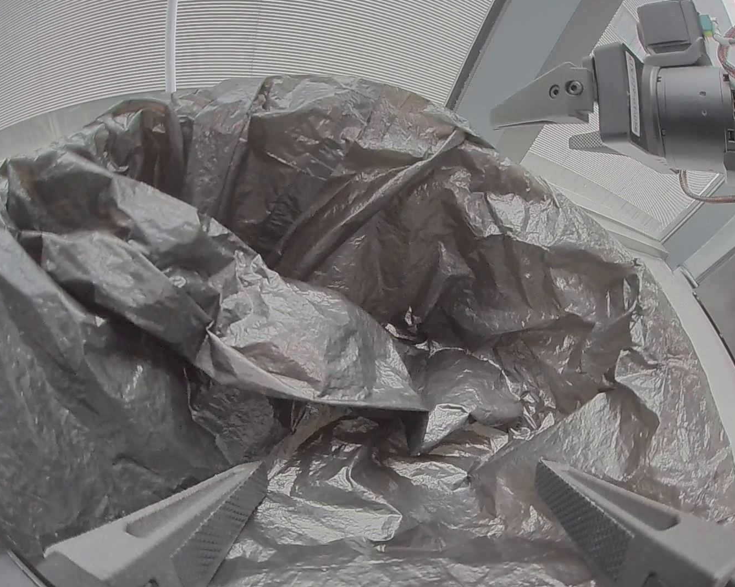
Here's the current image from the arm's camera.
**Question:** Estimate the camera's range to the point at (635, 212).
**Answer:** Roughly 0.840 meters from the viewpoint.

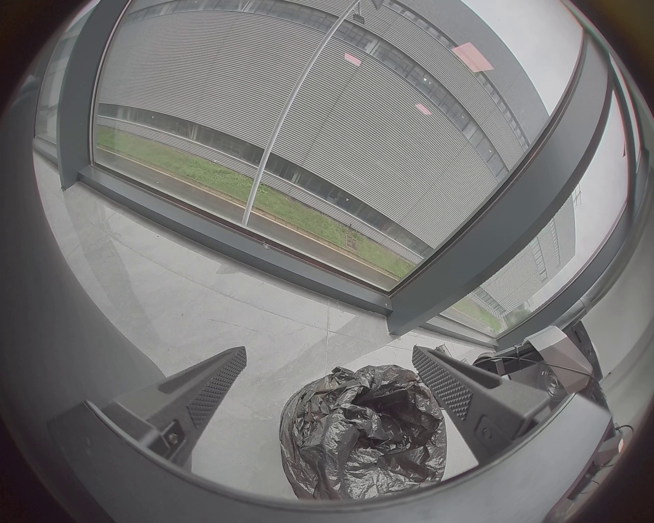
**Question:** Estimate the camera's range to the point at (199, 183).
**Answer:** Roughly 0.420 meters from the viewpoint.

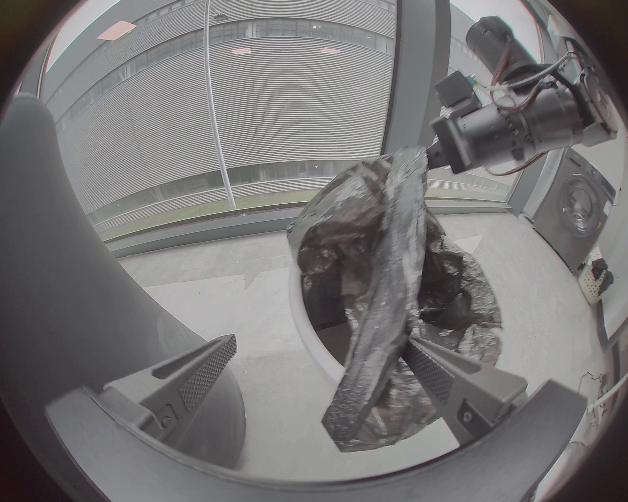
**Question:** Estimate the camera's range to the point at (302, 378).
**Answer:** Roughly 0.268 meters from the viewpoint.

